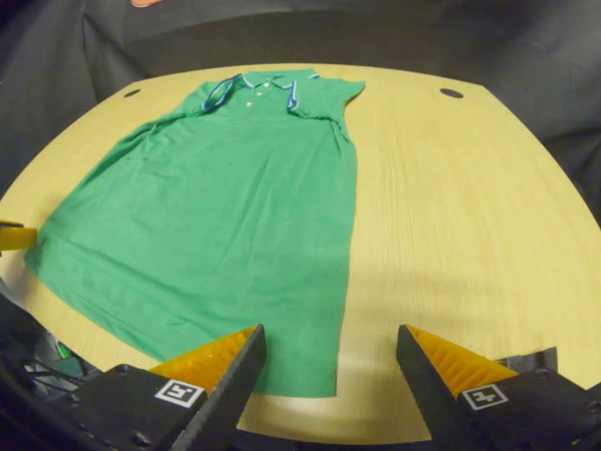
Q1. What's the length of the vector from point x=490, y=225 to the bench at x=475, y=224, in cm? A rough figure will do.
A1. Looks like 2 centimetres.

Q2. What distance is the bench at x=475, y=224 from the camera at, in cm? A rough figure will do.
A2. About 22 centimetres.

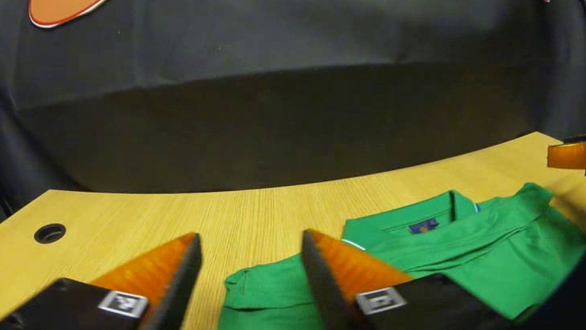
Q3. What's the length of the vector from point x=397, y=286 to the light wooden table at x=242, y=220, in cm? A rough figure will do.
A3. Looks like 23 centimetres.

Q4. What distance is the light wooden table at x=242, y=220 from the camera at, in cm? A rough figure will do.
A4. About 28 centimetres.

